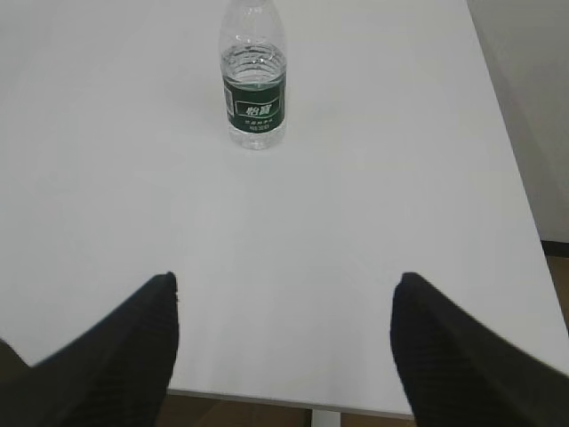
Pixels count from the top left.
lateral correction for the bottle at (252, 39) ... left
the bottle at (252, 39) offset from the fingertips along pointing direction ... 29.9 cm
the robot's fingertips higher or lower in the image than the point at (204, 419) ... higher
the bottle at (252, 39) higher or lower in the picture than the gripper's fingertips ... higher
